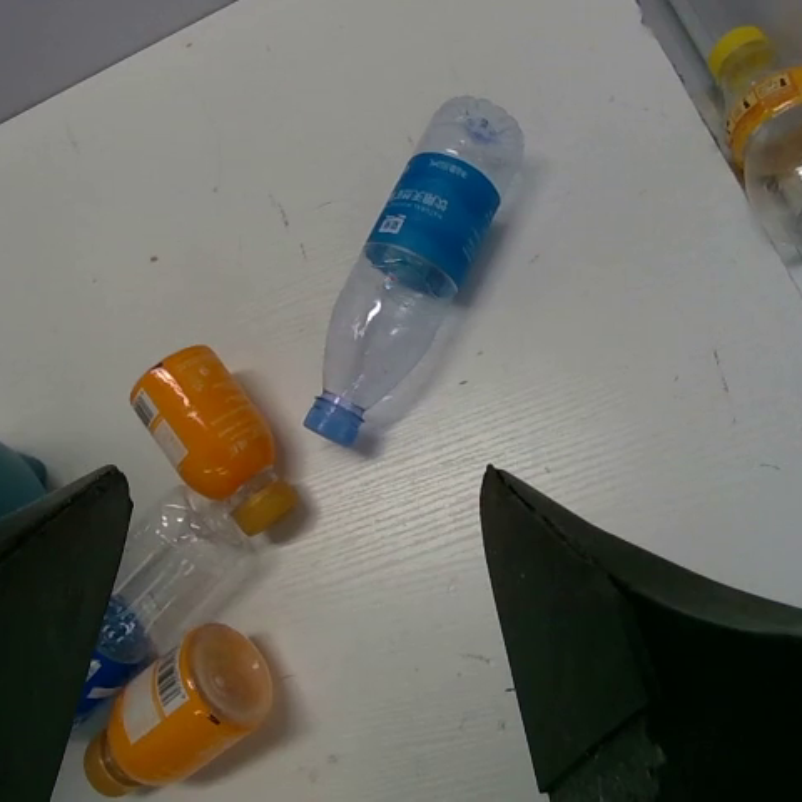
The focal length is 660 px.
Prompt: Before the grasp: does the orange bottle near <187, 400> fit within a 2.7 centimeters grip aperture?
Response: nope

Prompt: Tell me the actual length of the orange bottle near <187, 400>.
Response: About 11.8 centimeters.

